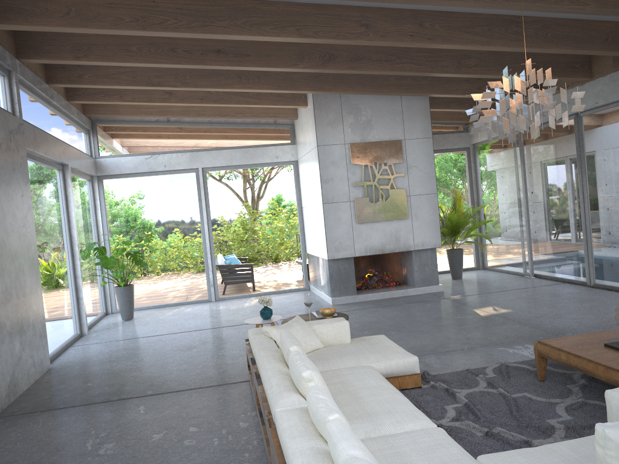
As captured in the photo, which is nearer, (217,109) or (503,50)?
(503,50)

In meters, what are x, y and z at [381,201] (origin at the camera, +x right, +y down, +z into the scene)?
(1.23, -0.52, 9.10)

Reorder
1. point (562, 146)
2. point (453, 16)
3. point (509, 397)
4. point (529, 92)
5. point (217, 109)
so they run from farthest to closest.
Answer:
point (217, 109) → point (562, 146) → point (453, 16) → point (509, 397) → point (529, 92)

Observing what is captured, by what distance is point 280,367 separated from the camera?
3717mm

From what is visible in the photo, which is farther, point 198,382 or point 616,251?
point 616,251

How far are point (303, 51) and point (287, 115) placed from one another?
338 cm

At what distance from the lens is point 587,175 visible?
8.35 meters

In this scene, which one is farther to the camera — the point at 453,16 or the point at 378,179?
the point at 378,179

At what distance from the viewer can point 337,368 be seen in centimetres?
429

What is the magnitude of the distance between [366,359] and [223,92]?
605cm

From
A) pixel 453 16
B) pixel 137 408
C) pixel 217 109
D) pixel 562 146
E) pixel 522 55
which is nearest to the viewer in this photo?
pixel 137 408

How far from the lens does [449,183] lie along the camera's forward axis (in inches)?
458

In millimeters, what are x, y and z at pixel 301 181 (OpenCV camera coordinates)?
(-165, -1018, 10810)

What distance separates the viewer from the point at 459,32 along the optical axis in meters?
6.20

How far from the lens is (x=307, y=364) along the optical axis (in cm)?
325

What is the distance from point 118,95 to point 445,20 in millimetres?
5392

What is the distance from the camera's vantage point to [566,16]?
6361mm

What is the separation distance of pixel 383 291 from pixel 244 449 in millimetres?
5870

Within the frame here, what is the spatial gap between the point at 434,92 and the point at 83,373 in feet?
21.4

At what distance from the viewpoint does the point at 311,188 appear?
9.85 metres

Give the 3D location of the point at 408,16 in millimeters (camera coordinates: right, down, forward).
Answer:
(1122, -2453, 6085)

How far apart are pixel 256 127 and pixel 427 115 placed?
3.51 m

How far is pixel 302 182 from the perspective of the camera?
1068 cm
